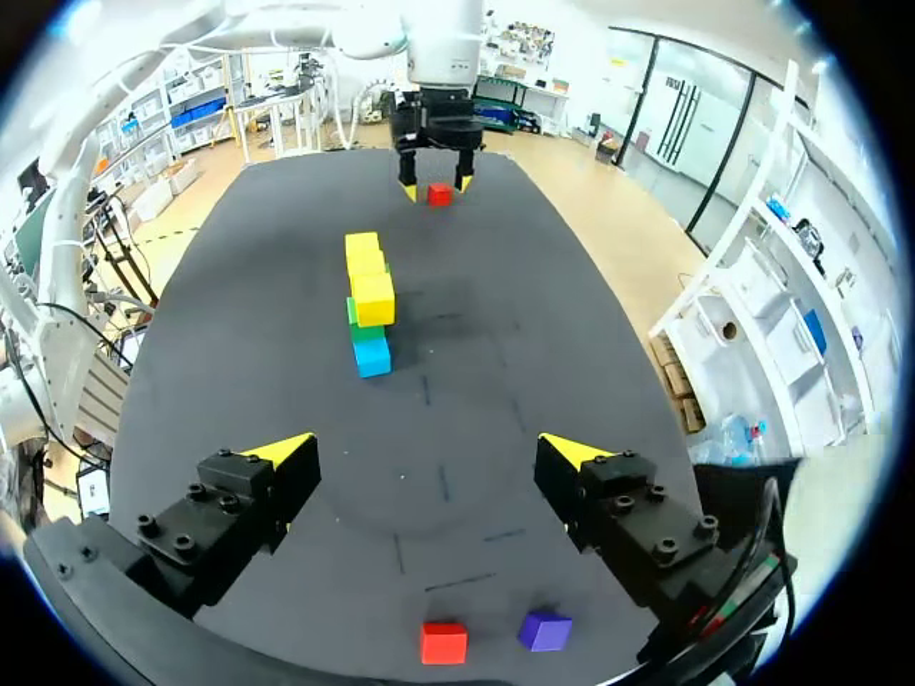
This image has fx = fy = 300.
[request] Which of the yellow cube at (373, 289) or the red cube at (439, 192) is the shorter distance from the camera?
[reply] yellow cube
[request] Tell me the width of the yellow cube at (373, 289) in the real world. I need it in centimeters. Number only.
[reply] 2.9
